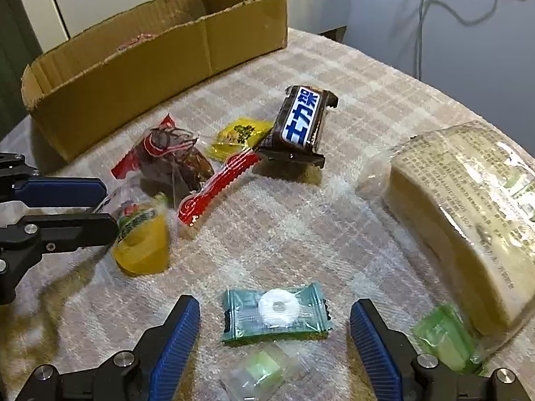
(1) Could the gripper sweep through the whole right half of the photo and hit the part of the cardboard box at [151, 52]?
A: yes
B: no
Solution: B
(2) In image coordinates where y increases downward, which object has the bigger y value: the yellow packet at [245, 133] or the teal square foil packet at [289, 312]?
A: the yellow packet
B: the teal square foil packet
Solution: B
